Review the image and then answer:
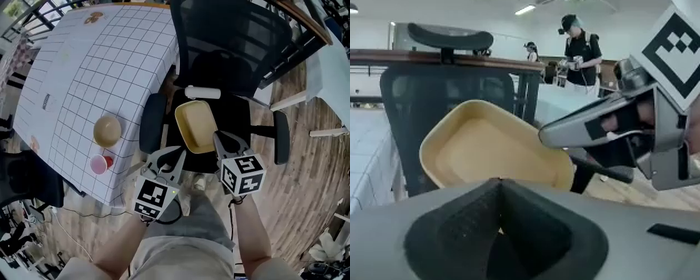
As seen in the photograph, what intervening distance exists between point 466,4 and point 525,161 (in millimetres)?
6576

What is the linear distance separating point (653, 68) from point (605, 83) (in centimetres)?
501.0

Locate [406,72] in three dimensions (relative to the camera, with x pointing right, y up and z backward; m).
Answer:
(-0.399, 0.213, -0.452)

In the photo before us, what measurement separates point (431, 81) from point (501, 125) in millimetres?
446

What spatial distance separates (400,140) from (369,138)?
0.315ft

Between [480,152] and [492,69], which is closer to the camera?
[480,152]

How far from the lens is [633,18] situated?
3341 millimetres

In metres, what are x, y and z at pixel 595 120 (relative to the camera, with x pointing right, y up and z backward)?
(0.066, 0.016, -0.156)

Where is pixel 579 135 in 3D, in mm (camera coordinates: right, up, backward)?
(54, 4, -170)

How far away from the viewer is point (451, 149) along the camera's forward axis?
0.721 feet

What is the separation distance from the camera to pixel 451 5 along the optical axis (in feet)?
13.744

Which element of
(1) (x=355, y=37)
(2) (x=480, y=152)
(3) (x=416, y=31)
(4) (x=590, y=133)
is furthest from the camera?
(1) (x=355, y=37)

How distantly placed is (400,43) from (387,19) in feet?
3.227

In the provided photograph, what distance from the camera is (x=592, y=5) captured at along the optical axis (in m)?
3.970

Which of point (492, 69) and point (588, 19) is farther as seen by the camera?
point (588, 19)

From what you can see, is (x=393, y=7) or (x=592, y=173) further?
(x=393, y=7)

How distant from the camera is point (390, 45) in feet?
12.913

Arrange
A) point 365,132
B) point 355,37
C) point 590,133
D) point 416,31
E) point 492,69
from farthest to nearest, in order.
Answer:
point 355,37
point 492,69
point 416,31
point 365,132
point 590,133

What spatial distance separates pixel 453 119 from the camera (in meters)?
0.217

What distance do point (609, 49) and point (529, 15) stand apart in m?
3.611

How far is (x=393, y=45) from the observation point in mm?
4092

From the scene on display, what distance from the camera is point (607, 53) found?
4.258m

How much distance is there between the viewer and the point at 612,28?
3868mm
